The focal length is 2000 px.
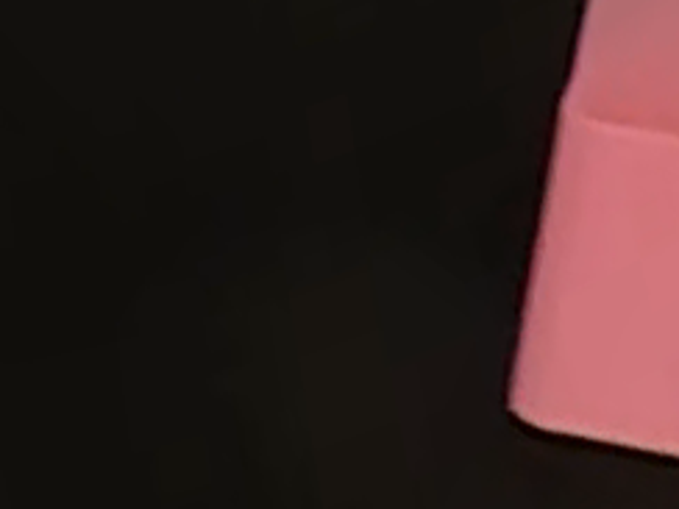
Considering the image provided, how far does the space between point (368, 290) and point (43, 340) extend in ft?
0.29

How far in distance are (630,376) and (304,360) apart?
0.13 meters

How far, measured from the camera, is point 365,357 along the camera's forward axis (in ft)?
1.79

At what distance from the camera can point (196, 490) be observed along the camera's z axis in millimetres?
571

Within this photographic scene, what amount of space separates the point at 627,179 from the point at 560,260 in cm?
2.7

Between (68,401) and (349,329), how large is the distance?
0.250 feet

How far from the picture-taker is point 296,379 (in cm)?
54.2

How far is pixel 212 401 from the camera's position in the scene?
537 mm

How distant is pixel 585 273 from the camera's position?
0.42m

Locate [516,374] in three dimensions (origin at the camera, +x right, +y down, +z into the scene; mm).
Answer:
(39, 27, 441)

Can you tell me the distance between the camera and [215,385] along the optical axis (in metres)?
0.53

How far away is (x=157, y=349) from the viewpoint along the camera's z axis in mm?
504

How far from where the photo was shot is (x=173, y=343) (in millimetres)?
506

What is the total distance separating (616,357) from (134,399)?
146 millimetres

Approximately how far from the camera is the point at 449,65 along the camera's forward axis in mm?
464

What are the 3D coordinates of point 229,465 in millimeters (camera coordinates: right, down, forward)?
(-31, 60, 566)

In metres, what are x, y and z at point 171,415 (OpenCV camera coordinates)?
(-0.045, 0.043, 0.536)
